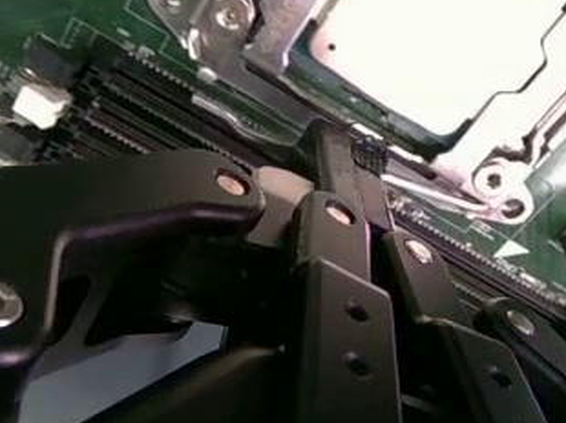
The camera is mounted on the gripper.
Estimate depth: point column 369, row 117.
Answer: 16.5 centimeters
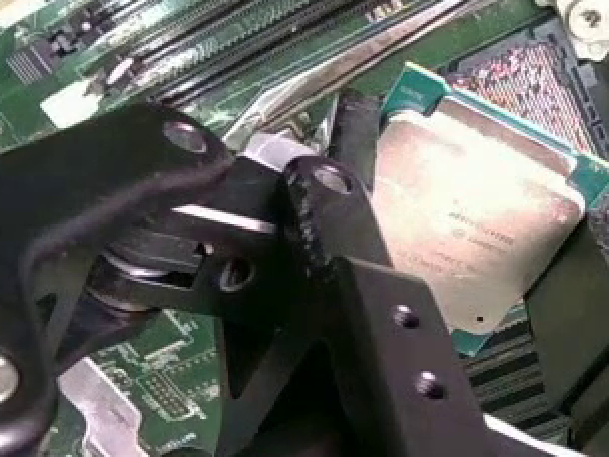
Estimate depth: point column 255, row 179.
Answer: 12.0 centimeters
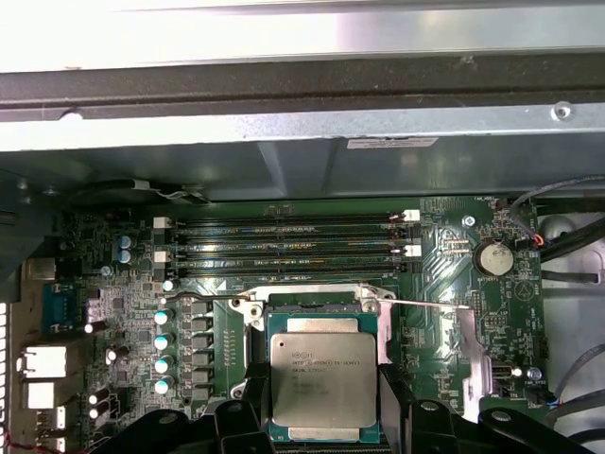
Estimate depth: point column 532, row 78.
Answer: 8.6 centimeters
